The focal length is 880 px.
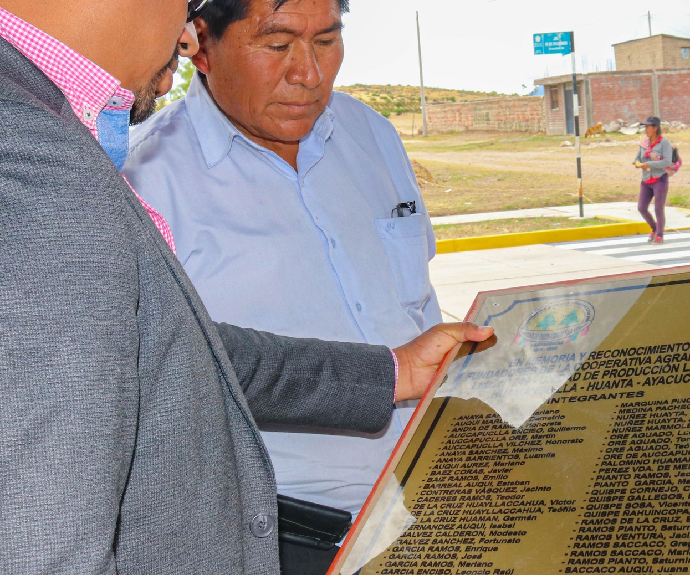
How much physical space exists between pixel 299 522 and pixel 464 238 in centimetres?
1081

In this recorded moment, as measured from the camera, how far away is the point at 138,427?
75cm

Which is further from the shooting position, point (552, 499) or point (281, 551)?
point (281, 551)

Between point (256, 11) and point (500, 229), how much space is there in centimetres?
1169

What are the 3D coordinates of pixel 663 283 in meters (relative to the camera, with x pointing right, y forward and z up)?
(0.45, 1.25, 0.01)

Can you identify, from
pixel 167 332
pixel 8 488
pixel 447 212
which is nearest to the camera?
pixel 8 488

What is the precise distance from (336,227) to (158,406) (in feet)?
3.71

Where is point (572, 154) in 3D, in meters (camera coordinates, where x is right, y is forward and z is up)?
(7.34, 28.22, 4.30)

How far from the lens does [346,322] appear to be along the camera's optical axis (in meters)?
1.78

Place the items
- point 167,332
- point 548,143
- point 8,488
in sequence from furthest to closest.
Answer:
point 548,143 → point 167,332 → point 8,488

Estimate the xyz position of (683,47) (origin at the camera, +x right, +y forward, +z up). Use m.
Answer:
(20.73, 53.33, 14.67)

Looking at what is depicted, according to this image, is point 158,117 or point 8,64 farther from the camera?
point 158,117

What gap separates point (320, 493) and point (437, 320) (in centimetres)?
54

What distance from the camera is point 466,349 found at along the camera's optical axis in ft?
4.59

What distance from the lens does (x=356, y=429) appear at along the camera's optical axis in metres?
1.51

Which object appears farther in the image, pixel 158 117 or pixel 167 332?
pixel 158 117

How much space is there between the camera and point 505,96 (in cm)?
4086

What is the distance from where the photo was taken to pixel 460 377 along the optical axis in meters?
1.34

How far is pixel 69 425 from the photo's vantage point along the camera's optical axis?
0.62m

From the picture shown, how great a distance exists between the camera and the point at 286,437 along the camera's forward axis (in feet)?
5.61

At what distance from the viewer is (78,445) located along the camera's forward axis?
625mm

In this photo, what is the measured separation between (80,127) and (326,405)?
2.62 ft

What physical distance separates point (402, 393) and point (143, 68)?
0.80 m
